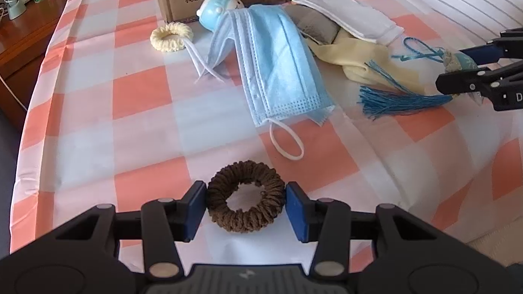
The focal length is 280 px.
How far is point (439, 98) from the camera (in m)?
0.213
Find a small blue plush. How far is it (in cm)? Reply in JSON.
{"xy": [219, 1], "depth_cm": 26.2}
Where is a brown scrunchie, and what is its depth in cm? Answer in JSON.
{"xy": [227, 180], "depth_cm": 14.9}
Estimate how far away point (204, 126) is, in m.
0.214
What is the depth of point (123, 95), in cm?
23.9
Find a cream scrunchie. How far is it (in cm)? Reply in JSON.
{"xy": [175, 44], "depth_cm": 27.0}
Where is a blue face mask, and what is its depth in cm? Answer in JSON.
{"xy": [282, 81], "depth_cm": 20.1}
